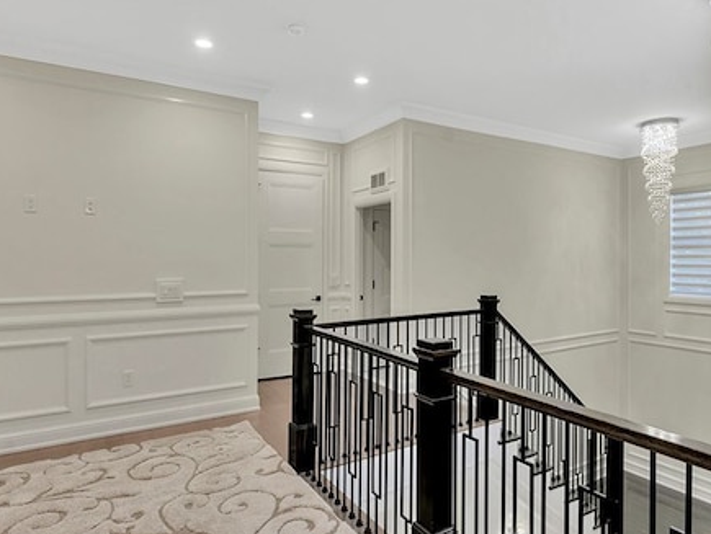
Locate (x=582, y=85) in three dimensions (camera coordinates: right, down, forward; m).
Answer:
(1.99, -1.59, 4.31)

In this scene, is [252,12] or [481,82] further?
[481,82]

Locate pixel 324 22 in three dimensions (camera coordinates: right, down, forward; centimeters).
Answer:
(-19, -159, 335)

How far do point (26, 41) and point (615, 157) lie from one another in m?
6.35

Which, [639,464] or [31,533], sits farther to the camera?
[639,464]

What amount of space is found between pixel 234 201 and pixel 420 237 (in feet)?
5.84

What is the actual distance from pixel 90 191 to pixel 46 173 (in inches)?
11.6

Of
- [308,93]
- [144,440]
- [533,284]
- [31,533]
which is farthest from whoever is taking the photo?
[533,284]

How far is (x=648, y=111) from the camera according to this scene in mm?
4977

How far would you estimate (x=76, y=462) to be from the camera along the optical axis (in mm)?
3568

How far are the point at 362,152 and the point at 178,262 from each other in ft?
7.91

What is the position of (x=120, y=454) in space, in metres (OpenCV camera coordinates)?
(-1.60, 1.30, 3.67)

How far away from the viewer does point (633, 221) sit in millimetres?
6422

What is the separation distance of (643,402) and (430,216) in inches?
154

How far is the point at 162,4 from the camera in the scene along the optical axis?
3.21 m

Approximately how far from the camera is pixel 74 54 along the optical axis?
3942 mm

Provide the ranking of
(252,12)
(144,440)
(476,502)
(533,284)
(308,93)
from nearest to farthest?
(476,502) → (252,12) → (144,440) → (308,93) → (533,284)

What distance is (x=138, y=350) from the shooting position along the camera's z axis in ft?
13.9

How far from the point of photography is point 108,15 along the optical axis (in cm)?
339

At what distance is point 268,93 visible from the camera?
15.7ft

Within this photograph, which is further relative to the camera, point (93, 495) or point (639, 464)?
point (639, 464)

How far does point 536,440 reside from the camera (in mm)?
4553

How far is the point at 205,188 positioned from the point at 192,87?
84cm
